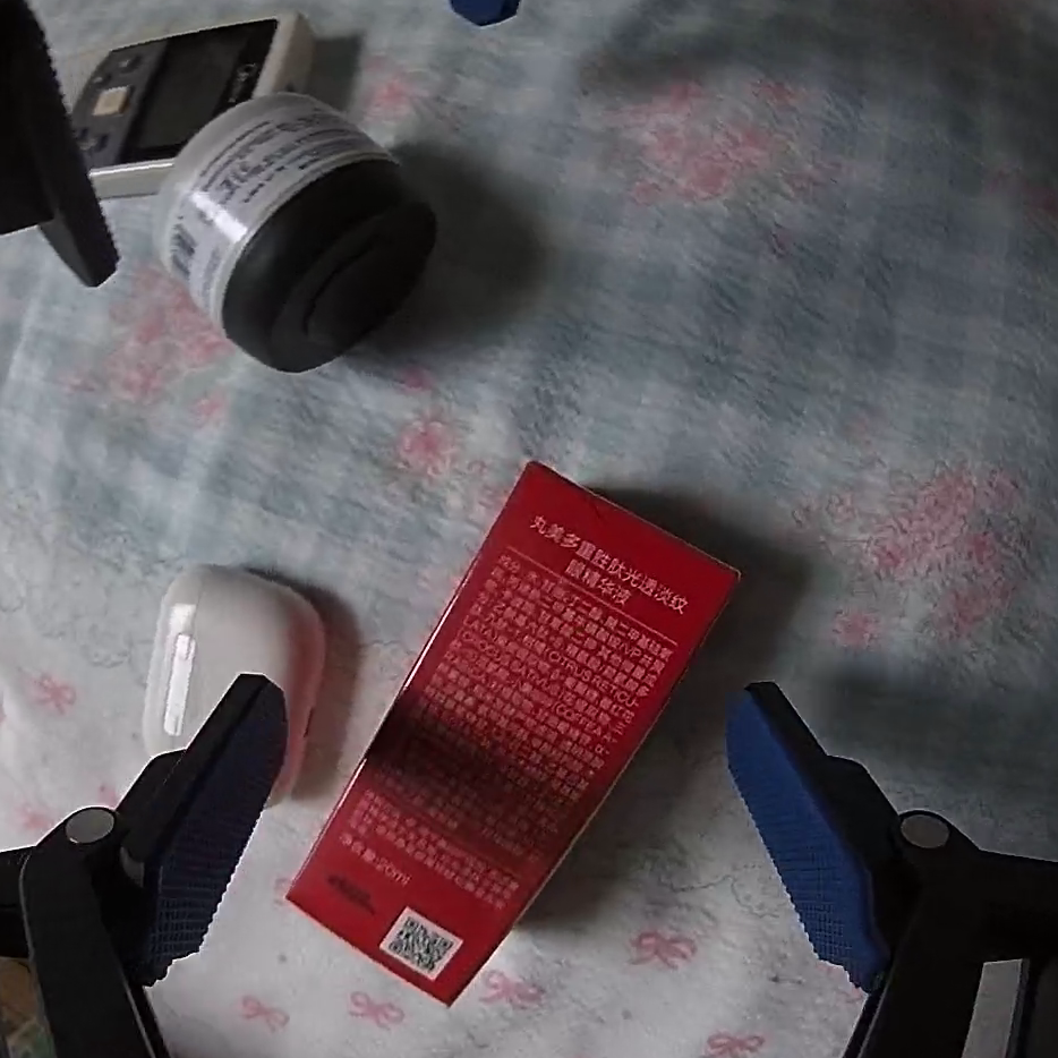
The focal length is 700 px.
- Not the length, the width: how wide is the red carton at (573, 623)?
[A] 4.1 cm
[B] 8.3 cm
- [A] 4.1 cm
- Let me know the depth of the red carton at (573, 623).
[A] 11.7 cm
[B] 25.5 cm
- [A] 11.7 cm
